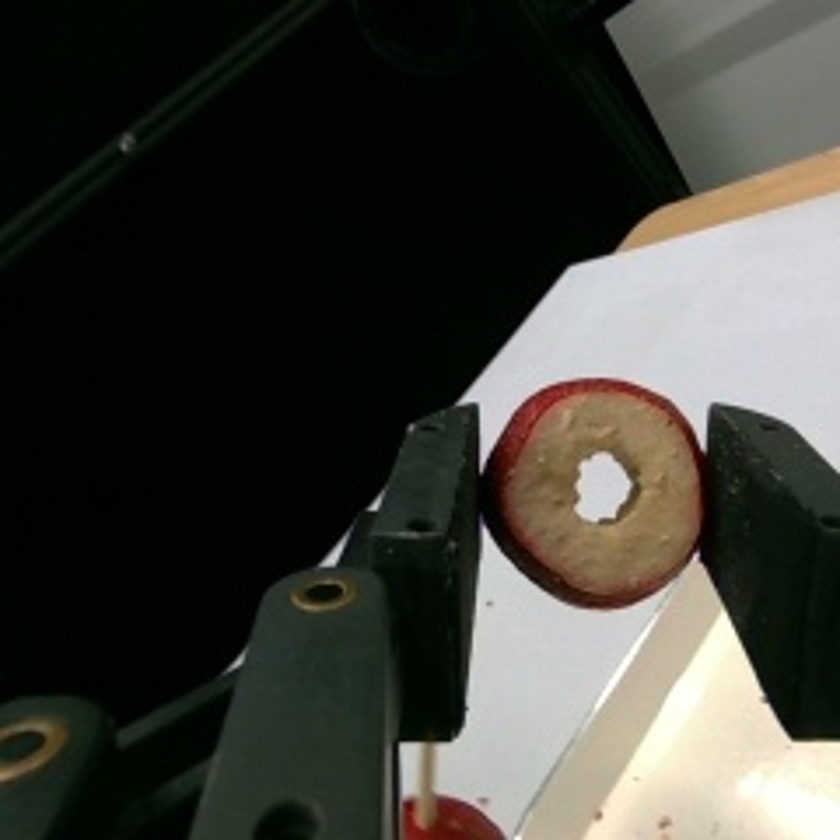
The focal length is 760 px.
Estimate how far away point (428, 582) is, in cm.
7.1
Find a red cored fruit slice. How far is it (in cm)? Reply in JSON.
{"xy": [596, 561], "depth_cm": 8.1}
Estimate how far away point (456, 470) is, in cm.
8.4
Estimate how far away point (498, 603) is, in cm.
34.9
